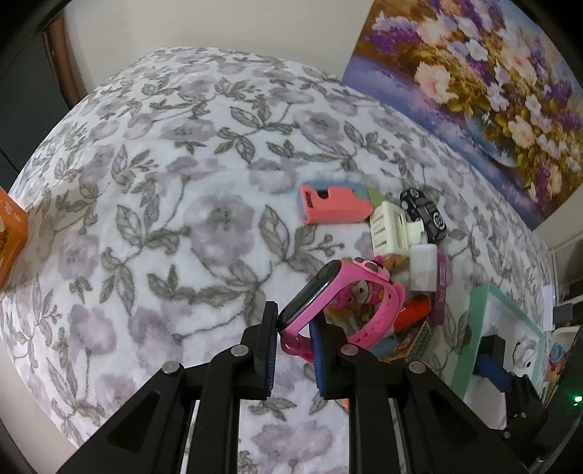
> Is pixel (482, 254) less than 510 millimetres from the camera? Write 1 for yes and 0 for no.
1
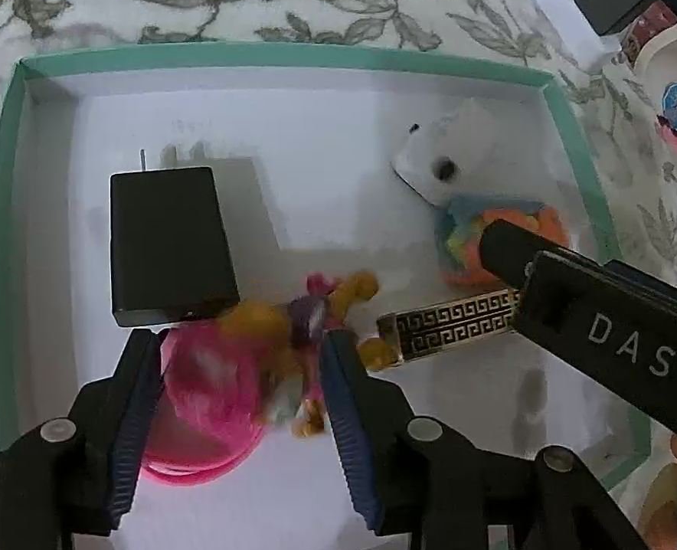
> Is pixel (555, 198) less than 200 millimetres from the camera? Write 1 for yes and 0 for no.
0
